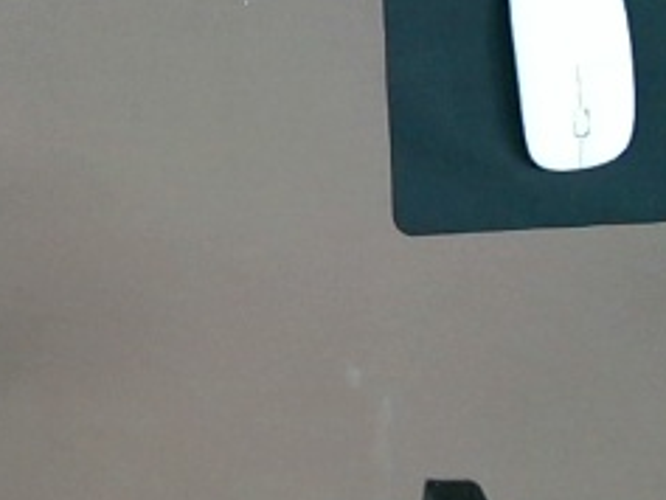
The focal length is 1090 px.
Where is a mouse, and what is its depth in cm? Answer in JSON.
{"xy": [569, 9], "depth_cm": 55.4}
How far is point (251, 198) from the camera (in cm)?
59.1
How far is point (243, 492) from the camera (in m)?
0.614
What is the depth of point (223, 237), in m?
0.595
